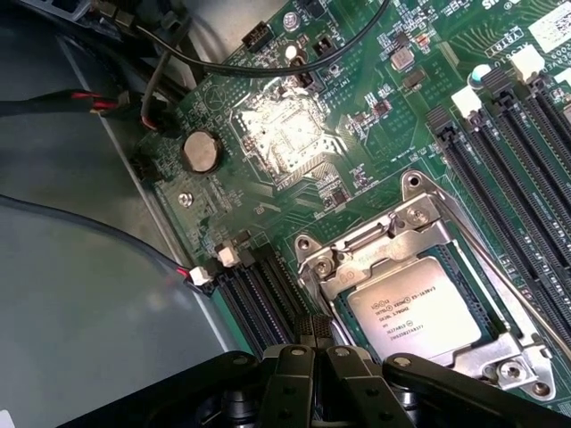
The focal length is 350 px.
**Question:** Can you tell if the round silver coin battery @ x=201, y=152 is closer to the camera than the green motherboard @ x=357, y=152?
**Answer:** no

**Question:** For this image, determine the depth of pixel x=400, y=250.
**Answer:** Estimated at 13.9 centimeters.

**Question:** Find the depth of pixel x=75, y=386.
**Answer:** The depth is 11.6 centimeters.

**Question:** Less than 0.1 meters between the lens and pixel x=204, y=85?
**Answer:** no

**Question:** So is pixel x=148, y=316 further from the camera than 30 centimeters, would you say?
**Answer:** no

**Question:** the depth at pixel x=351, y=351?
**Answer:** Maybe 11.1 centimeters.

